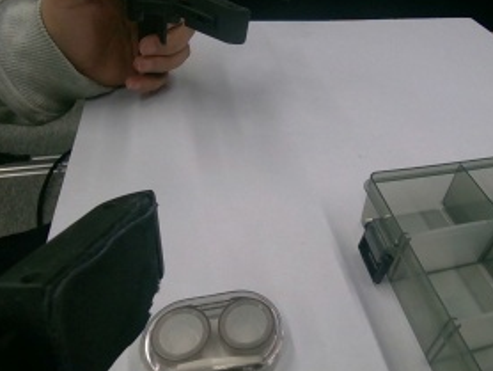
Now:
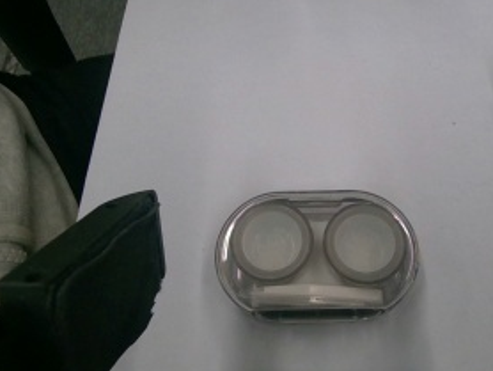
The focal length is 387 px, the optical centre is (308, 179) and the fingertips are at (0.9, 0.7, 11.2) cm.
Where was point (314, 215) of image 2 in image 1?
[211, 312]
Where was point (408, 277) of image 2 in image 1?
[277, 337]
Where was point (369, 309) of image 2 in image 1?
[253, 365]
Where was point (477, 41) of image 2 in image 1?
[312, 191]
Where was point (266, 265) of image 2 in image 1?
[178, 350]
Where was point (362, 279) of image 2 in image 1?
[247, 347]
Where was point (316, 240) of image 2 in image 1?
[212, 328]
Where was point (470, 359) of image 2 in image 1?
out of view
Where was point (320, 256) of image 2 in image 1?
[216, 338]
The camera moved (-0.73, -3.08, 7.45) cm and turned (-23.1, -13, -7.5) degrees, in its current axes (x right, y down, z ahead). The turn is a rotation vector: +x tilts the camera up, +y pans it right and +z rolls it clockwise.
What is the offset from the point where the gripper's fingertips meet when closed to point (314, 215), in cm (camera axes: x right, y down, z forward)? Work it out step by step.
Match in image 1: (211, 312)
Lens distortion: small
Without the rotation = (211, 312) rotated by (23.1, 13, 7.5) degrees = (299, 142)
Disparity in y = 142 - 215 = -73 px
Pixels from centre = 142 - 179 = -37 px
Depth = (focal length * move down - pixels from centre * move ahead) / disparity = (387 * (-3.08) - (-37) * 7.45) / (-73) = (-1191.96 - (-275.65)) / (-73) = -916.31 / (-73) = 12.6 cm
Right of the camera = (x - centre x) * depth / focal length = (314 - 308) * 12.6 / 387 = 0.2 cm
Down from the camera = (y - centre y) * depth / focal length = (215 - 179) * 12.6 / 387 = 1.2 cm
Offset = (right, down, depth) - fingertips = (0.2, 1.2, 12.6) - (0.9, 0.7, 11.2) = (-0.7, 0.5, 1.4) cm
Would closing now pinch that exact spot? maybe
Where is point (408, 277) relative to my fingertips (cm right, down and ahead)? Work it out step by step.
Match in image 1: (277, 337)
Lens distortion: small
Without the rotation = (277, 337) rotated by (23.1, 13, 7.5) degrees = (356, 174)
Disparity in y = 174 - 277 = -103 px
Pixels from centre = 174 - 179 = -5 px
Depth = (focal length * move down - pixels from centre * move ahead) / disparity = (387 * (-3.08) - (-5) * 7.45) / (-103) = (-1191.96 - (-37.25)) / (-103) = -1154.71 / (-103) = 11.2 cm
Right of the camera = (x - centre x) * depth / focal length = (408 - 308) * 11.2 / 387 = 2.9 cm
Down from the camera = (y - centre y) * depth / focal length = (277 - 179) * 11.2 / 387 = 2.8 cm
Offset = (right, down, depth) - fingertips = (2.9, 2.8, 11.2) - (0.9, 0.7, 11.2) = (2.0, 2.1, 0.0) cm
Would closing now pinch that exact spot? no
